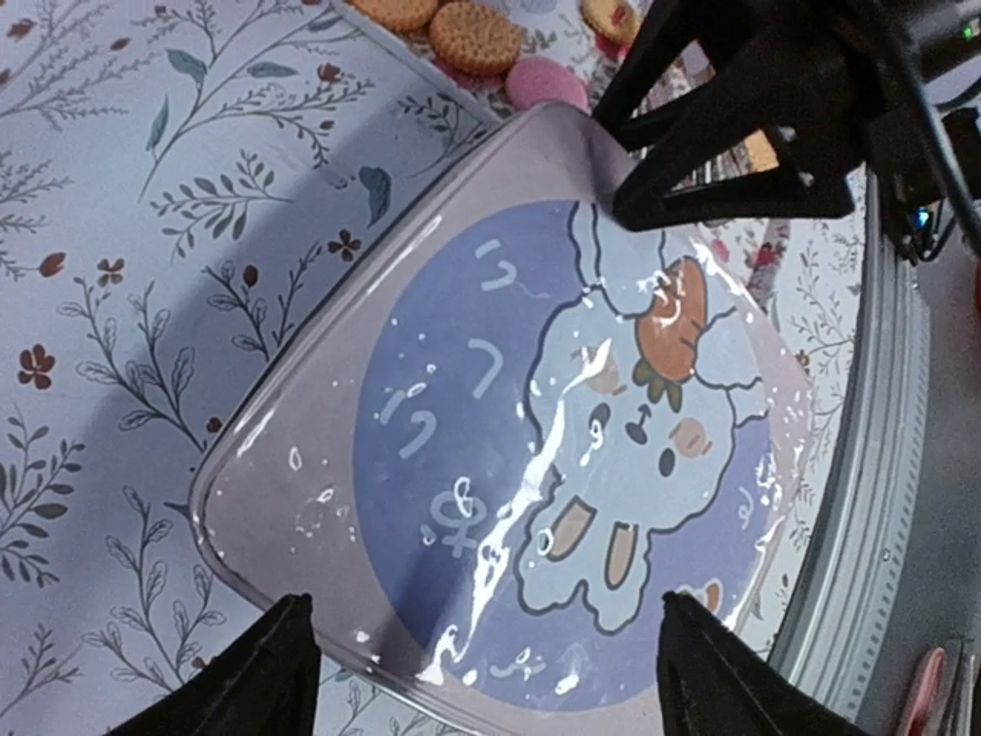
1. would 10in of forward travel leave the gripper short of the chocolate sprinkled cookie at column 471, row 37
nope
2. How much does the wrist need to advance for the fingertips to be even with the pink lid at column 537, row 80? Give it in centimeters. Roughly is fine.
21cm
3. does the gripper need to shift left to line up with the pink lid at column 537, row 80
nope
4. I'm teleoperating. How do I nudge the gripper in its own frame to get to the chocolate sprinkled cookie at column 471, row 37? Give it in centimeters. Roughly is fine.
left by 1cm, then up by 13cm, then forward by 21cm
